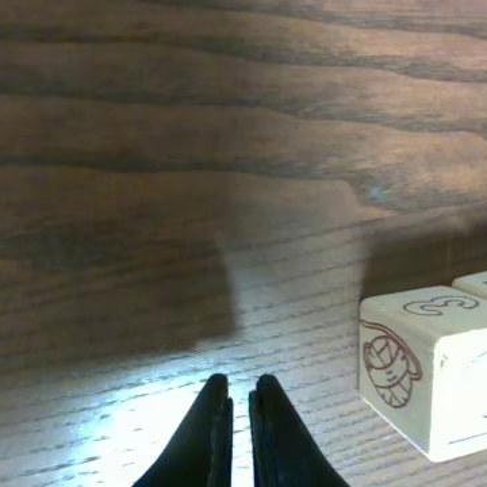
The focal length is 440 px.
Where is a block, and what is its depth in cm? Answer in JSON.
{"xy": [447, 344], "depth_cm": 9.2}
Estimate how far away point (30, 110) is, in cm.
8.9
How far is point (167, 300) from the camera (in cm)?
10.4
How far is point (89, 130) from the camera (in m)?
0.093
